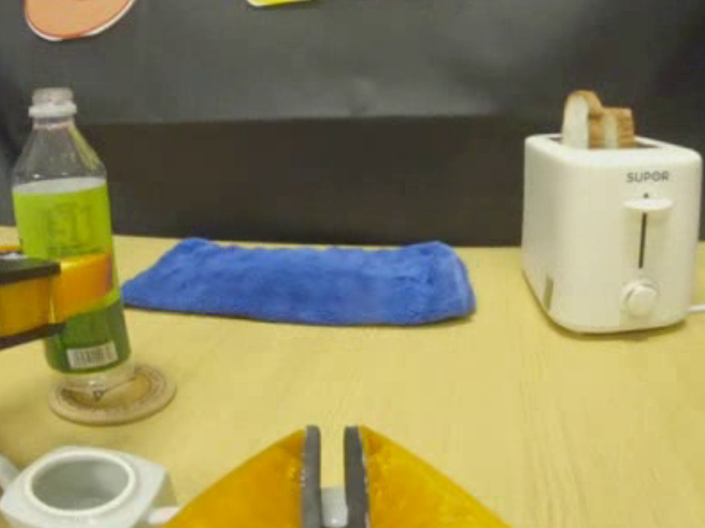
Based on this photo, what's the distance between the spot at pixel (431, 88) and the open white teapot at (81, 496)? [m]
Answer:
0.602
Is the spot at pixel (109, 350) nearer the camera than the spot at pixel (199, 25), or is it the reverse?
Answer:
spot at pixel (109, 350)
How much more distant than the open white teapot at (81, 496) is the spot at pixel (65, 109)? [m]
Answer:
0.077
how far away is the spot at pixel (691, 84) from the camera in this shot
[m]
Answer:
0.527
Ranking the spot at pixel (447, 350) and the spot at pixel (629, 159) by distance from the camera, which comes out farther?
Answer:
spot at pixel (447, 350)
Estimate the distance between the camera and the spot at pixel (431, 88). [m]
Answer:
0.644
